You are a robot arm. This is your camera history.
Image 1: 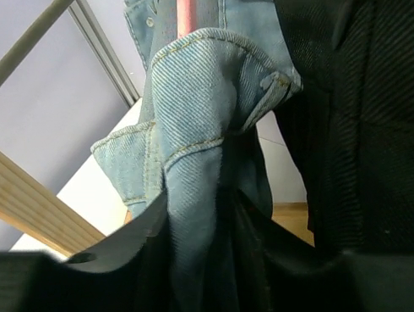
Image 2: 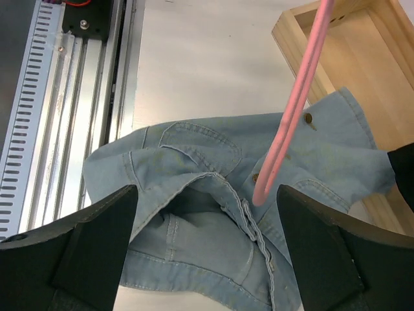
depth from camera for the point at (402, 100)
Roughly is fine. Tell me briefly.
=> Around 48 cm.
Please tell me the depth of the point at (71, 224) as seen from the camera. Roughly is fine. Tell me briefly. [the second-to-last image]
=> 39 cm from the camera.
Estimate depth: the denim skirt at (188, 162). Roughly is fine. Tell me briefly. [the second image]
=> Close to 33 cm.
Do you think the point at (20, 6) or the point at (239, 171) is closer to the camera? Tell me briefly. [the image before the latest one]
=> Should be the point at (239, 171).
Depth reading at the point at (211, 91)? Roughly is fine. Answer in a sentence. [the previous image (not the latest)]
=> It's 12 cm away.
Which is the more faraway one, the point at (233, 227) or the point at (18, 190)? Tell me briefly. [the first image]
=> The point at (18, 190), by depth.
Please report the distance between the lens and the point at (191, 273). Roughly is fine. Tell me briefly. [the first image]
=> 12 cm, roughly.
